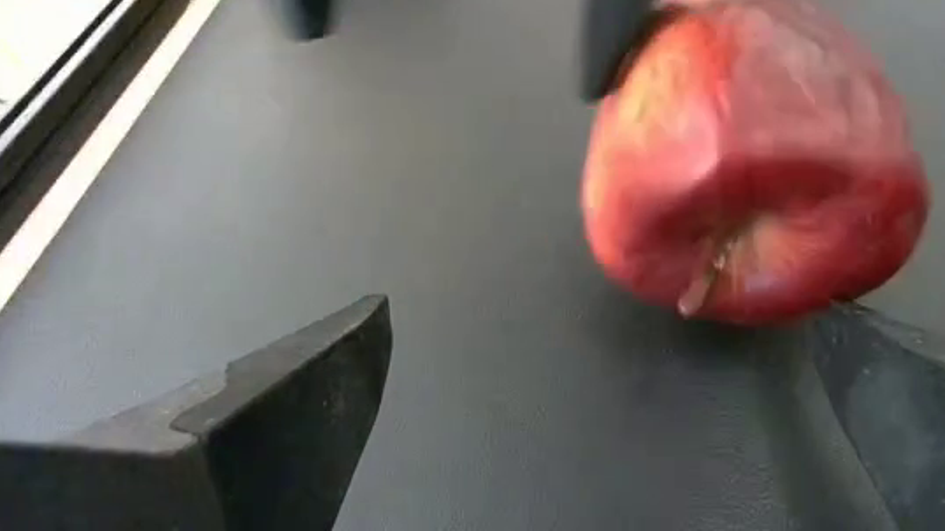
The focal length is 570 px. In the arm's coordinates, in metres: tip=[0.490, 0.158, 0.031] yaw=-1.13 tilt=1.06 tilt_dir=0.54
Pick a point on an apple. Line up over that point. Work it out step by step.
Apple: pixel (750, 162)
Spot straight below the gripper: (618, 377)
Gap right in the picture ≈ 0.026 m
Gap up in the picture ≈ 0.006 m
Picture right, in the arm's axes = (cos(yaw), sin(yaw)) = (cos(-1.13), sin(-1.13)) = (0.427, -0.904)
Picture up, in the arm's axes = (-sin(yaw), cos(yaw)) = (0.904, 0.427)
Move = gap right * picture right + gap up * picture up = 0.026 * (0.427, -0.904) + 0.006 * (0.904, 0.427) = (0.017, -0.021) m
New position = tip + move = (0.490, 0.158) + (0.017, -0.021) = (0.507, 0.137) m
Distance to move = sqrt(0.017^2 + (-0.021)^2) = 0.027 m
Lined up already (within 0.02 m)? 0.027 >= 0.02, so no
